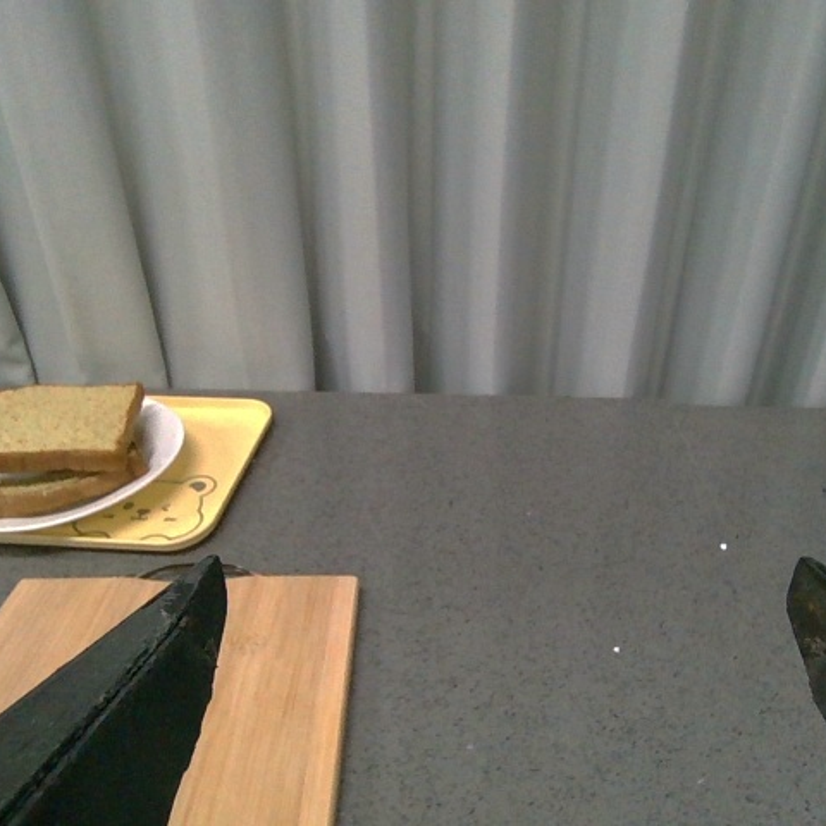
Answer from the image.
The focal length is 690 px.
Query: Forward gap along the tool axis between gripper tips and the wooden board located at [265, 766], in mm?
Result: 139 mm
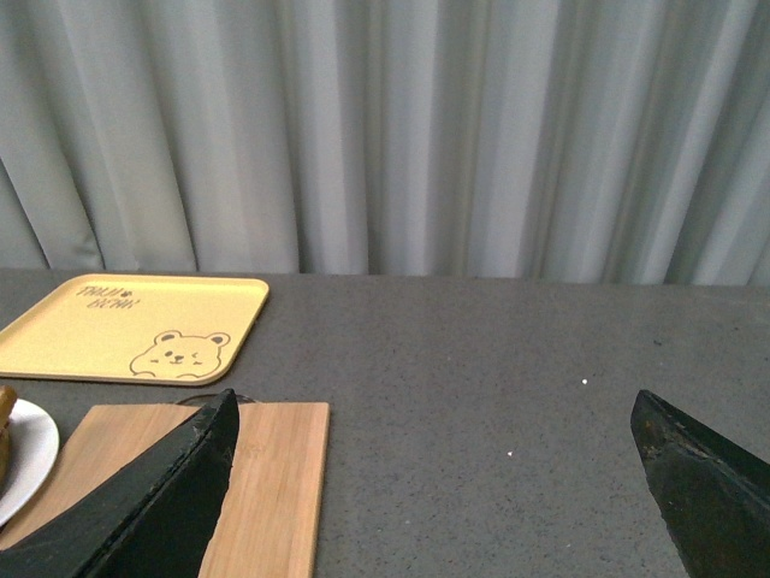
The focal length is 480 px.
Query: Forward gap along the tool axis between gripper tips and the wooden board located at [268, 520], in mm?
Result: 154 mm
